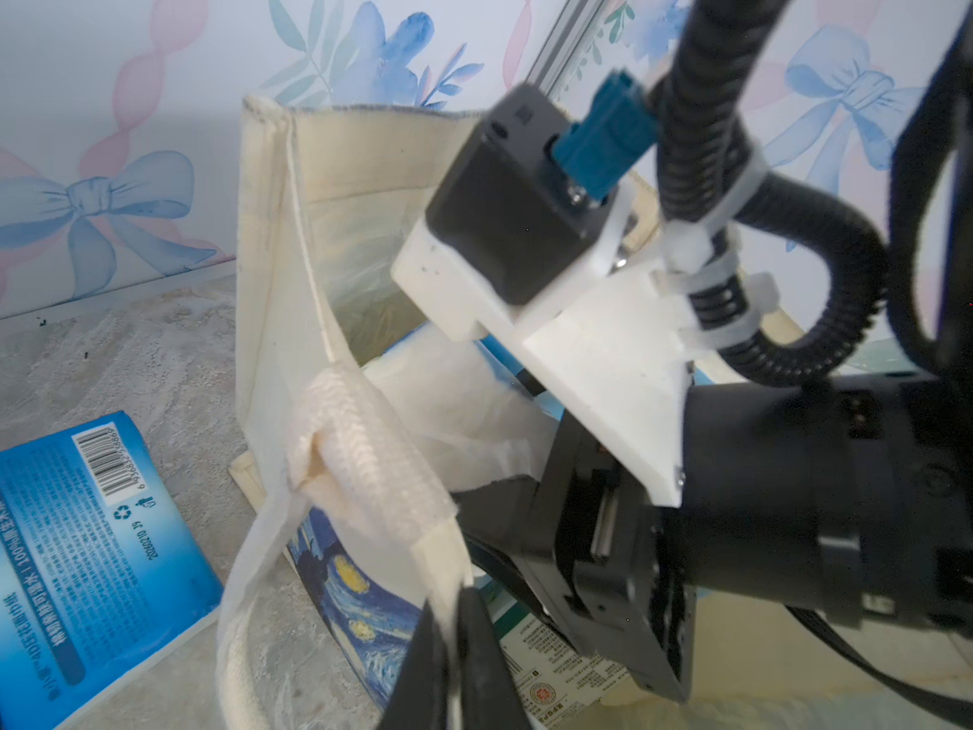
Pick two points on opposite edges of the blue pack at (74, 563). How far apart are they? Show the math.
Actual size ≈ 12.7 cm
Edges: (26, 443), (121, 677)
Size in pixels = √((121 − 26)² + (677 − 443)²) = 253 px
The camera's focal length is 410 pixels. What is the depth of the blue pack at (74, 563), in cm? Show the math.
Distance from the camera = focal length × actual size ÷ size in pixels = 410 × 12.7 ÷ 253 = 20.6 cm
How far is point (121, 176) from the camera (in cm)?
30.1
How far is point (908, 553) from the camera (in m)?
0.082
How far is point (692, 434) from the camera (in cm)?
11.0
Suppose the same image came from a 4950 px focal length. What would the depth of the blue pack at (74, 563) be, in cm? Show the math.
Distance from the camera = focal length × actual size ÷ size in pixels = 4950 × 12.7 ÷ 253 = 248.5 cm
